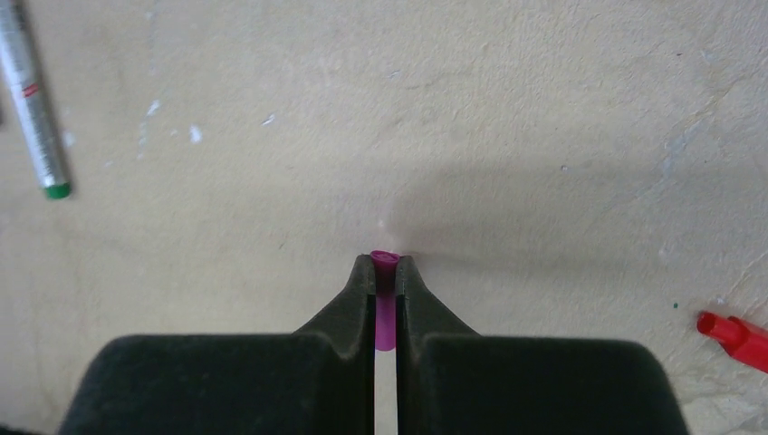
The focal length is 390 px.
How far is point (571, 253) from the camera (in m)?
0.154
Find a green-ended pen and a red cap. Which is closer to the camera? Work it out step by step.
Green-ended pen: pixel (36, 118), depth ~ 17.7 cm
Red cap: pixel (735, 336), depth ~ 14.2 cm
Depths: 14.2 < 17.7
Closer: red cap
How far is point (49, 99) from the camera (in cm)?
17.9
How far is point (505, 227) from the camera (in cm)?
15.6
